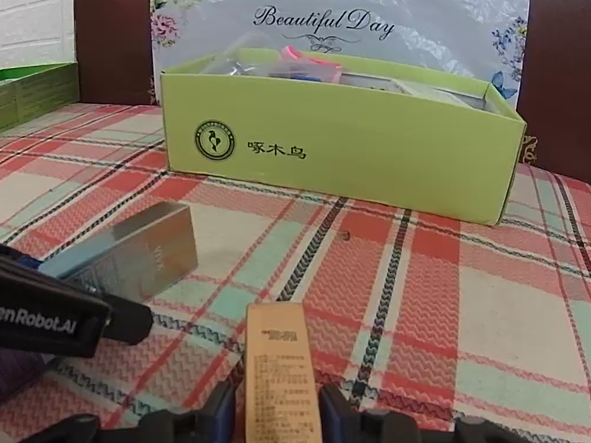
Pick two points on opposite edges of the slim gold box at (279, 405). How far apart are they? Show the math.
Physical size ≈ 2.1 cm
Edge pixels: (244, 406), (318, 404)
Apparent size = √((318 − 244)² + (406 − 404)²) = 74 px
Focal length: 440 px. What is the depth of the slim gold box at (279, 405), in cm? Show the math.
Distance from the camera = focal length × physical size ÷ apparent size = 440 × 2.1 ÷ 74 = 12.5 cm
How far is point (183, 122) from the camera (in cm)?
31.9
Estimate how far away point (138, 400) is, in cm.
16.3
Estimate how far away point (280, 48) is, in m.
0.471
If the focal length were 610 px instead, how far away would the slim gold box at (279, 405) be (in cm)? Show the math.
Distance from the camera = focal length × physical size ÷ apparent size = 610 × 2.1 ÷ 74 = 17.3 cm
